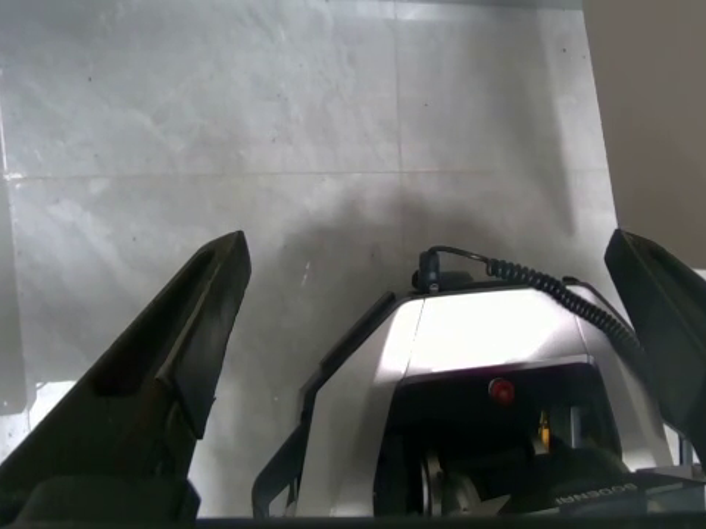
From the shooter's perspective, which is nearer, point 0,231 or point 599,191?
point 0,231

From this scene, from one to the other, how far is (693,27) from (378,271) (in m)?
0.509

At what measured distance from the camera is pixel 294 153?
735 mm

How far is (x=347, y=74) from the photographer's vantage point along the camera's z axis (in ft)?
2.420

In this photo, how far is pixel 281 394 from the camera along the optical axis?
768 millimetres

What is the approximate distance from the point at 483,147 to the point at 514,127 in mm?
67

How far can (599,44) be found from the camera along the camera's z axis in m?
0.643

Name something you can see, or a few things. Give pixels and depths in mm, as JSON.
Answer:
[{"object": "grey floor", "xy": [221, 147], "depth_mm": 722}]

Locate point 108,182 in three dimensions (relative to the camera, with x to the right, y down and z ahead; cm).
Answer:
(-34.3, -11.5, 70.6)

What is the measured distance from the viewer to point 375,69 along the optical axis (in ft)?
2.436

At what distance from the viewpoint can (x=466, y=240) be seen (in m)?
0.778

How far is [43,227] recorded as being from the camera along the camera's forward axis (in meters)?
0.698

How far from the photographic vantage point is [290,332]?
2.493 feet

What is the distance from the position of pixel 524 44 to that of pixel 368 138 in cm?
31.2

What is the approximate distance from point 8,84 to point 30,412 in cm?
45.5

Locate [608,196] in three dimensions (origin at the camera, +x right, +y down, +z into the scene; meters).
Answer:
(0.445, -0.120, 0.804)
